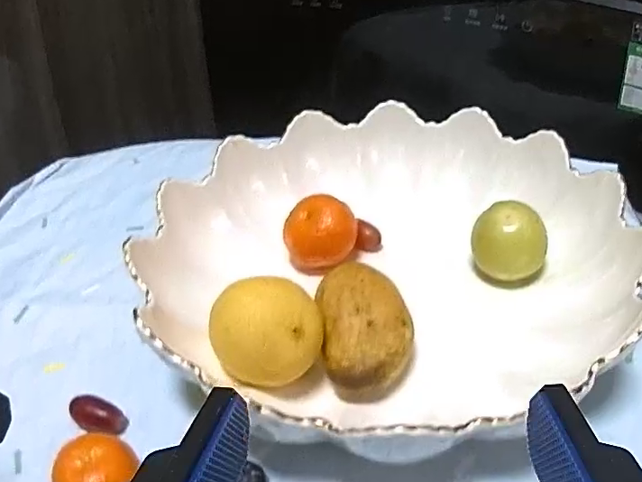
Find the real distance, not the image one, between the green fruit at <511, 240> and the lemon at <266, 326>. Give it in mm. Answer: 152 mm.
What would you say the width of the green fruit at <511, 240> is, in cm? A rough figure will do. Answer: 5 cm.
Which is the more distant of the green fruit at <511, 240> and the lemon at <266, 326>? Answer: The green fruit.
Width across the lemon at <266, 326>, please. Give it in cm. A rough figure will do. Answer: 5 cm.
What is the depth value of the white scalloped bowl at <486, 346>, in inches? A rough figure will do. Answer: 12 in.
